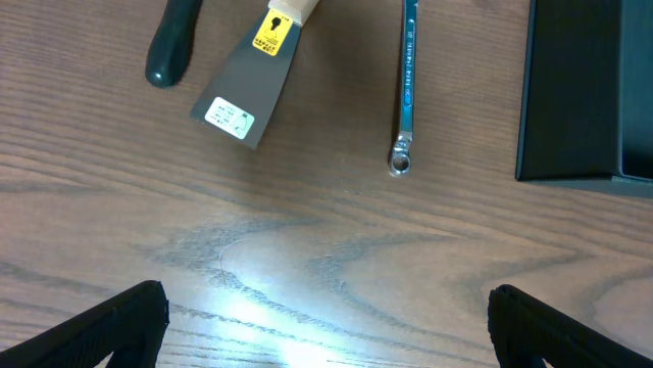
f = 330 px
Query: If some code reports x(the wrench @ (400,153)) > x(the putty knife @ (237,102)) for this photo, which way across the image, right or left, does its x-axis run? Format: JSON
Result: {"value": "right"}
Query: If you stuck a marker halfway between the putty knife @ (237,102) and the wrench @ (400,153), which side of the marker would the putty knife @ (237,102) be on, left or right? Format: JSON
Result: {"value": "left"}
